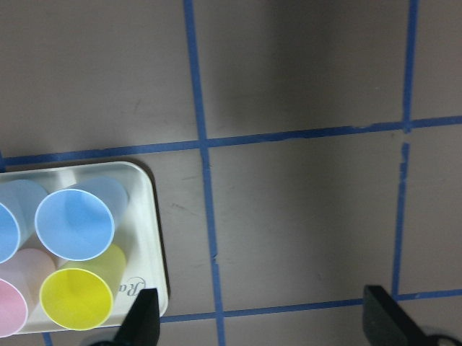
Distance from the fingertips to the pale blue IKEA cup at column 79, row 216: 30 centimetres.
